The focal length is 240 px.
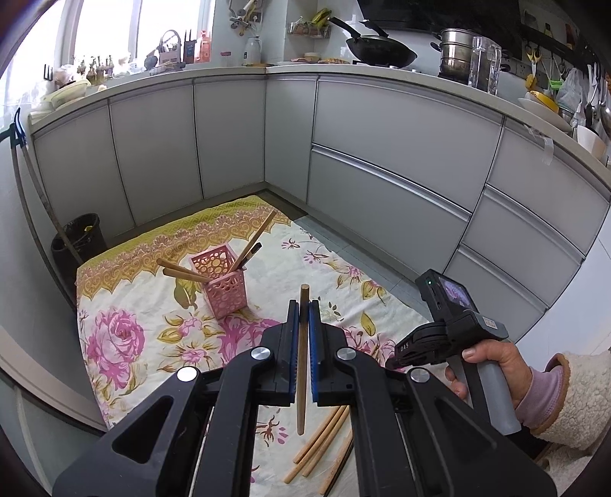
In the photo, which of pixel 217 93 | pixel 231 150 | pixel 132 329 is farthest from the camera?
pixel 231 150

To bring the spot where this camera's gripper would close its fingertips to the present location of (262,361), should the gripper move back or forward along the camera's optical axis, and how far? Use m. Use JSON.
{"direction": "back", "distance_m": 0.056}

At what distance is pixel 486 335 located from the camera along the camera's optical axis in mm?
163

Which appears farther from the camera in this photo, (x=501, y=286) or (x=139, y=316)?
(x=501, y=286)

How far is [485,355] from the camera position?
0.523 ft

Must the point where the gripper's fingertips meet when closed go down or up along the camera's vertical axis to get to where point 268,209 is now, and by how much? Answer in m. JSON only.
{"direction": "up", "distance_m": 0.152}

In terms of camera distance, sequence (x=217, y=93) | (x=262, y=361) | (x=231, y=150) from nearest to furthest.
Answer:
(x=262, y=361)
(x=217, y=93)
(x=231, y=150)

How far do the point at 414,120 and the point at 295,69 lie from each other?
0.592 metres

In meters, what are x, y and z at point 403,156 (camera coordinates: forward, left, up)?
(0.704, -0.329, 0.316)

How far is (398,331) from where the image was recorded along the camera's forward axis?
39.0 centimetres

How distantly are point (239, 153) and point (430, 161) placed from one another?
96.5cm

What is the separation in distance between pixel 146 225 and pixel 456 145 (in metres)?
1.355

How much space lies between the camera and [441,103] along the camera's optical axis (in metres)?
0.516

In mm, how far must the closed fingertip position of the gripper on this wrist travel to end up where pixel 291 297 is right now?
323

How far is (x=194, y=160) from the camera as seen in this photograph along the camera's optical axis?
40.24 inches

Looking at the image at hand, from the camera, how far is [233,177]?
48.93 inches

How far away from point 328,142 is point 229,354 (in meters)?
0.876

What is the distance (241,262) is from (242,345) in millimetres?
139

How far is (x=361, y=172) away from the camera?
0.862 m

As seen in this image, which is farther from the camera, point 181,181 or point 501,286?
point 181,181

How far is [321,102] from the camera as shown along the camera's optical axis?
2.772ft

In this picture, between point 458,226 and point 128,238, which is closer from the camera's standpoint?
point 458,226

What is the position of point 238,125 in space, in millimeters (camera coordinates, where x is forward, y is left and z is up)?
(1072, 353, 645)

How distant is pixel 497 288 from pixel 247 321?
2.547 ft

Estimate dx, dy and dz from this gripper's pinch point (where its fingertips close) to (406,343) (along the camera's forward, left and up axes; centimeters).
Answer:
(10.2, -11.2, -7.0)

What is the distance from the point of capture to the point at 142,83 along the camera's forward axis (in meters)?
0.608

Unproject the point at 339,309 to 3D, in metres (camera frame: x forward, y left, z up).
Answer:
(0.430, -0.063, -0.112)
